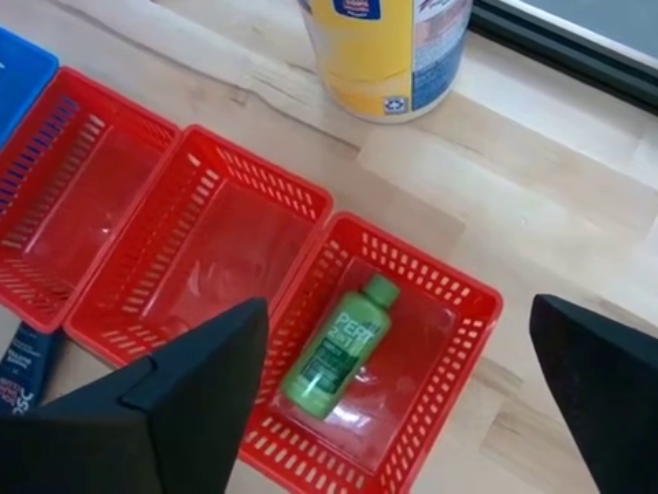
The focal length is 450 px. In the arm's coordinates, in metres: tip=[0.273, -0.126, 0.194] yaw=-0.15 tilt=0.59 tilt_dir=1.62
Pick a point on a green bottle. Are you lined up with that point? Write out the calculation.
Green bottle: at (340, 347)
Spot straight below the gripper: (423, 338)
Error right in the picture: about -0.052 m
Error up in the picture: about -0.007 m
Picture right, in the arm's axes = (cos(yaw), sin(yaw)) = (cos(-0.15), sin(-0.15)) = (0.989, -0.149)
Picture up, in the arm's axes = (-sin(yaw), cos(yaw)) = (0.149, 0.989)
Move = error right * picture right + error up * picture up = -0.052 * (0.989, -0.149) + (-0.007) * (0.149, 0.989) = (-0.052, 0.001) m
Goal = tip + move = (0.273, -0.126) + (-0.052, 0.001) = (0.221, -0.125) m
Distance to move = sqrt((-0.052)^2 + 0.001^2) = 0.052 m
Lined up (within 0.02 m)? 0.052 >= 0.02, so no
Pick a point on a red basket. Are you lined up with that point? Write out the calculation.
Red basket: at (23, 240)
Spot straight below the gripper: (423, 338)
Error right in the picture: about -0.297 m
Error up in the picture: about 0.070 m
Picture right, in the arm's axes = (cos(yaw), sin(yaw)) = (cos(-0.15), sin(-0.15)) = (0.989, -0.149)
Picture up, in the arm's axes = (-sin(yaw), cos(yaw)) = (0.149, 0.989)
Move = error right * picture right + error up * picture up = -0.297 * (0.989, -0.149) + 0.070 * (0.149, 0.989) = (-0.283, 0.113) m
Goal = tip + move = (0.273, -0.126) + (-0.283, 0.113) = (-0.010, -0.013) m
Distance to move = sqrt((-0.283)^2 + 0.113^2) = 0.305 m
Lined up (within 0.02 m)? 0.305 >= 0.02, so no
